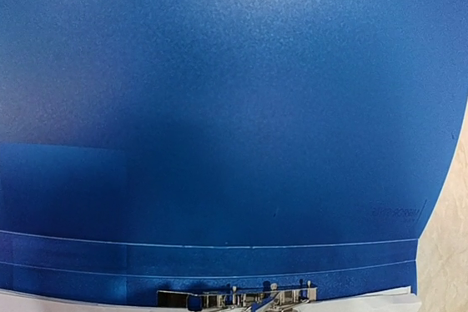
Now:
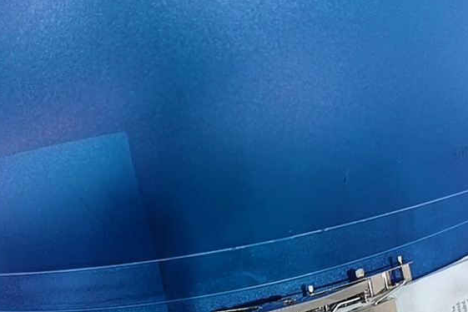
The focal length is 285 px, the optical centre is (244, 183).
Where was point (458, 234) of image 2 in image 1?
[368, 276]
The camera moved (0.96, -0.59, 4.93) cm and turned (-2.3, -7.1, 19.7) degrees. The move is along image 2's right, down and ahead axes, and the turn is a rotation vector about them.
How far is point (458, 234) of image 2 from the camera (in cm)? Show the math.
Match in image 1: (368, 276)
Lens distortion: too large to triangulate
Depth ≈ 12.7 cm
